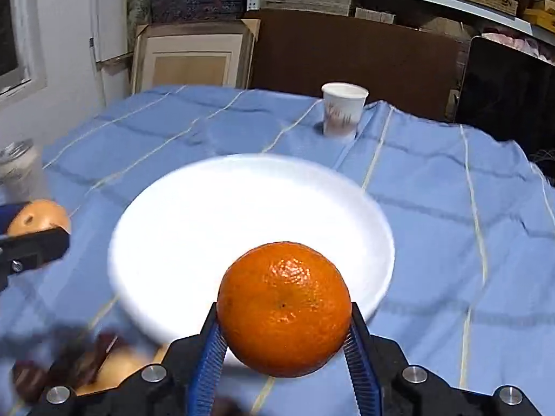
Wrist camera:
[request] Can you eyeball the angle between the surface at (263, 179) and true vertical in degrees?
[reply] roughly 58 degrees
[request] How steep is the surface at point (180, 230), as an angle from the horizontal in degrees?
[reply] roughly 7 degrees
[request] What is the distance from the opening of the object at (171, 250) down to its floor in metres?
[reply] roughly 0.030 m
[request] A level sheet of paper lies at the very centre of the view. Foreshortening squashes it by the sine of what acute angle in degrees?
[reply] roughly 38 degrees
